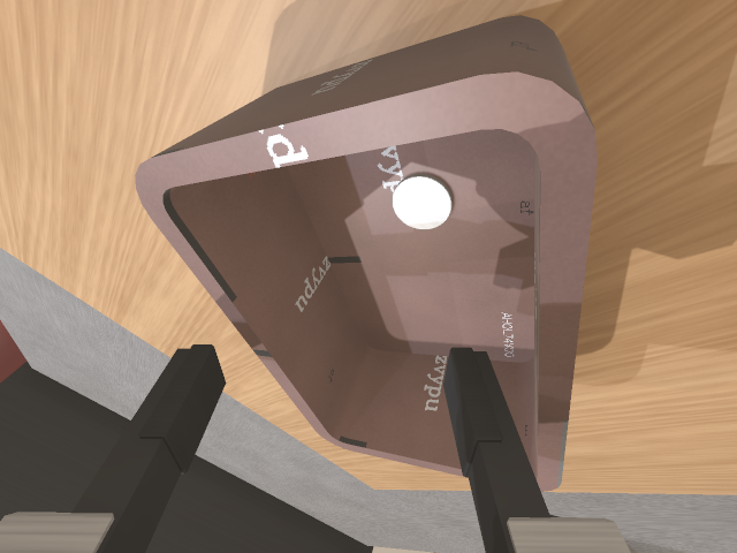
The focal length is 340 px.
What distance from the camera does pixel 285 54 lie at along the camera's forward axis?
0.096m

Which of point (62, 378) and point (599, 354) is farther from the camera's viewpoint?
point (62, 378)

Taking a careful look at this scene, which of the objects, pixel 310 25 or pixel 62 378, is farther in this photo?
pixel 62 378

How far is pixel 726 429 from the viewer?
0.451 feet

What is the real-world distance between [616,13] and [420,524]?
458mm

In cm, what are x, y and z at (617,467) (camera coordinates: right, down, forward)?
(13.2, 10.1, 18.1)

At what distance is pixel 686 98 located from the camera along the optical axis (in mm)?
75

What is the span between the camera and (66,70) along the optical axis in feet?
0.405

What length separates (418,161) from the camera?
0.332 ft

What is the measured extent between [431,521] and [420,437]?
0.998ft

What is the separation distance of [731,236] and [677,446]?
116 mm

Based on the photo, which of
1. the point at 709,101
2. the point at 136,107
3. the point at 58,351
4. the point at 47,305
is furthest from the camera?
the point at 58,351

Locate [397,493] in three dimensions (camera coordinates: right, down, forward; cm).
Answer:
(2.9, 21.2, 33.5)

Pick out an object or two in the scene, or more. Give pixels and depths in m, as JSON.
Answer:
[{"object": "coin", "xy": [422, 202], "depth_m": 0.107}, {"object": "bin", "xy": [380, 278], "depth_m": 0.139}]

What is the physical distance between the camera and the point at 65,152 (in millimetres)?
154

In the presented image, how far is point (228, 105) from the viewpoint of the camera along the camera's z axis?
112 millimetres

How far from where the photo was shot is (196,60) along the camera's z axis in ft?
0.346

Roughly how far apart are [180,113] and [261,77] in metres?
0.039
